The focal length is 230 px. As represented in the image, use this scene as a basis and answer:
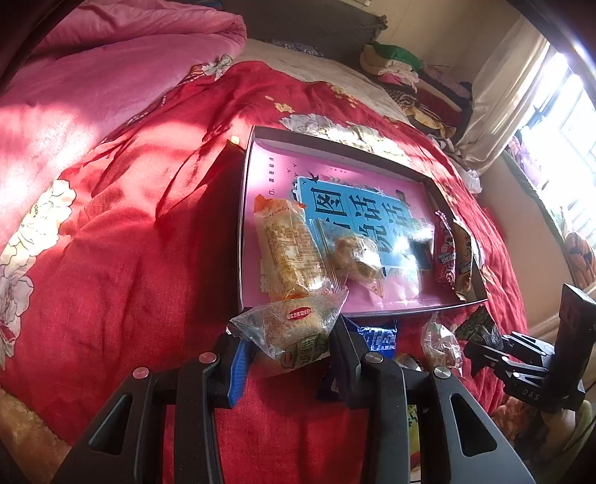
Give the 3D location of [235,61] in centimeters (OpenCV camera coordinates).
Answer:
(-15.1, -50.4, 42.4)

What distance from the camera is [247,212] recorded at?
0.207 meters

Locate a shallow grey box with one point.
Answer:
(243, 223)

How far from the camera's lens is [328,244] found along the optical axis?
0.617 ft

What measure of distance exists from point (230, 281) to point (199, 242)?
1.62 inches

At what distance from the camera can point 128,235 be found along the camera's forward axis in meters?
0.160

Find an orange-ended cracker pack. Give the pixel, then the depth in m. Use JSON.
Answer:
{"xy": [288, 249], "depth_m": 0.173}

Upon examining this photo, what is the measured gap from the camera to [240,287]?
137 millimetres

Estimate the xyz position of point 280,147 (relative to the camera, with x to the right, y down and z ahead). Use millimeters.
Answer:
(-17, -138, 272)

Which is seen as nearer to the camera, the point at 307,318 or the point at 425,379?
the point at 425,379

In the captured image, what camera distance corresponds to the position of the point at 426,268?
0.247 meters

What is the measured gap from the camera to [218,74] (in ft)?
1.175

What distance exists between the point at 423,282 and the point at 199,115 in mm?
366

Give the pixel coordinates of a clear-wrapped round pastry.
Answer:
(294,328)

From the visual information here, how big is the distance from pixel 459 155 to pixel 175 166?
1811 mm

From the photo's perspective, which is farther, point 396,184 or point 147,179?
point 396,184

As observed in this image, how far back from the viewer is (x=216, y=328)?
145 mm

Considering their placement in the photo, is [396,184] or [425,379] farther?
[396,184]

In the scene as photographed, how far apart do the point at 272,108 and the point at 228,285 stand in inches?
12.67

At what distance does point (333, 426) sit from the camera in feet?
0.442
